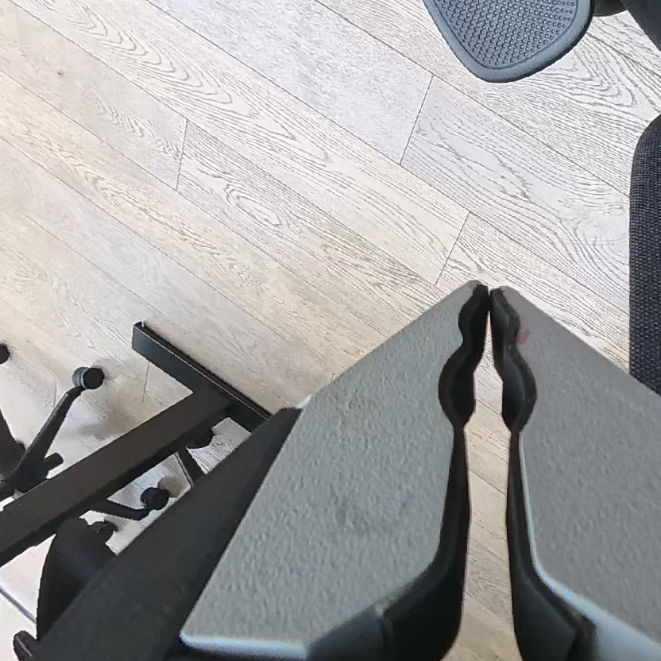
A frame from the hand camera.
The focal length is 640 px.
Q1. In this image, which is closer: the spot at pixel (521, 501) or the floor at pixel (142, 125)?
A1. spot at pixel (521, 501)

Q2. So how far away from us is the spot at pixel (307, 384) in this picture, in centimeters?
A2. 150.0

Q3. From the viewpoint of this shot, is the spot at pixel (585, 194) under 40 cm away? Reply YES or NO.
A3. NO

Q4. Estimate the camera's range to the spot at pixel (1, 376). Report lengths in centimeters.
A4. 227.5

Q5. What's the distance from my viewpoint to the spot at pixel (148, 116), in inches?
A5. 57.2

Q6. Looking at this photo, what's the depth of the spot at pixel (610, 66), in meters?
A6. 0.859

